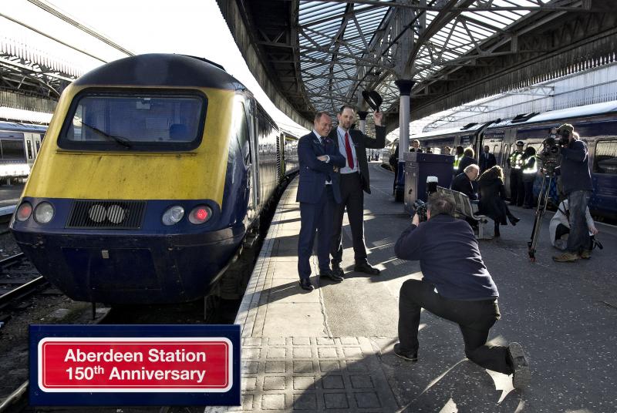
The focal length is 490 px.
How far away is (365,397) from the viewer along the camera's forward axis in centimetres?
310

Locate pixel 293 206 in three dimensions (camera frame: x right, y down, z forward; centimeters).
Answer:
(-41, 1, 1336)

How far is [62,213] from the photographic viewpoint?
4086mm

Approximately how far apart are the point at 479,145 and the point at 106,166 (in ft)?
57.6

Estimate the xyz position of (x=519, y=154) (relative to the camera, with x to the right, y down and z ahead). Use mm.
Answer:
(6336, -1564, 14609)

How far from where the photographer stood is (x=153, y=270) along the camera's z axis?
4.07 metres

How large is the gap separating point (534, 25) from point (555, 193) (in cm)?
659

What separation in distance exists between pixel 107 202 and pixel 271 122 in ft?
29.1

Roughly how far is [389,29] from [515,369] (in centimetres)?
1946

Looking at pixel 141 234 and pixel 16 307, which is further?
pixel 16 307

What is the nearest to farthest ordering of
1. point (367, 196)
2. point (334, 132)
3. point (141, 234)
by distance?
point (141, 234)
point (334, 132)
point (367, 196)

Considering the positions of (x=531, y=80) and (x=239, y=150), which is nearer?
(x=239, y=150)

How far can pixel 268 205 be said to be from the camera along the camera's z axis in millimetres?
11742

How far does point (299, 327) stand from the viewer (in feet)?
13.9

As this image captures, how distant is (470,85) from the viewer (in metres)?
24.6

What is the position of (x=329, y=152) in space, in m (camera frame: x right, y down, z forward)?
(0.24, -0.61, 5.55)

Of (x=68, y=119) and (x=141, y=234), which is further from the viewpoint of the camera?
(x=68, y=119)

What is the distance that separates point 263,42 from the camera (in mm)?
17656

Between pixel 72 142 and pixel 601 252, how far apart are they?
7460 mm

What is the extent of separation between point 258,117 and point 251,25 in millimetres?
10149

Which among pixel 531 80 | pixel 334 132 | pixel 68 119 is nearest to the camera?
pixel 68 119

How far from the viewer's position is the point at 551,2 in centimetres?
1360

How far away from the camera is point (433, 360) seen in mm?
3719
